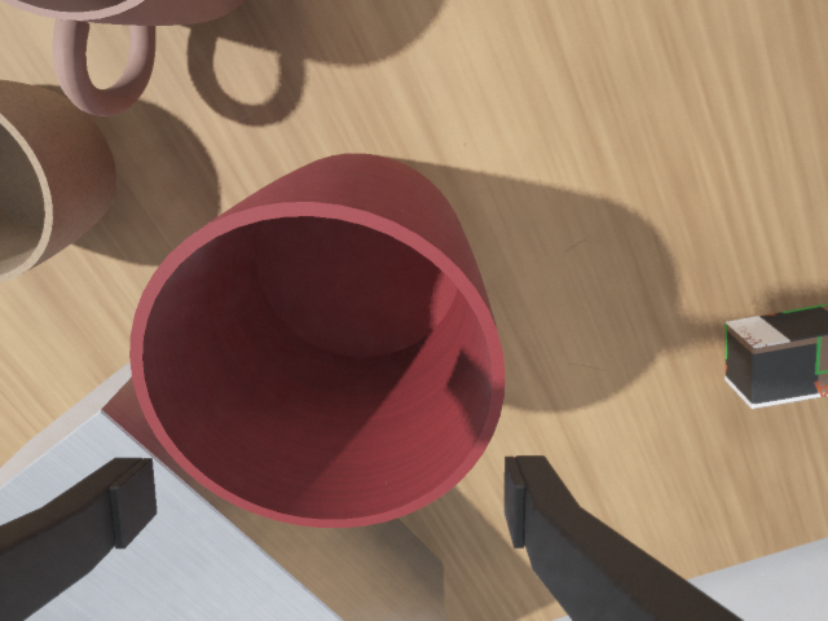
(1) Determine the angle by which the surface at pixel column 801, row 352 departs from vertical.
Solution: 90 deg
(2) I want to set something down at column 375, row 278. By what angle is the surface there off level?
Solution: 0 deg
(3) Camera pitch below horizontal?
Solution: 66 deg
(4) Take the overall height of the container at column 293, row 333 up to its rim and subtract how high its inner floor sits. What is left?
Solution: 5 inches
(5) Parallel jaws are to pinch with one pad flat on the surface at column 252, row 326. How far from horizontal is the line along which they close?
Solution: 3 deg
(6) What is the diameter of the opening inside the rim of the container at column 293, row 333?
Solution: 5 inches
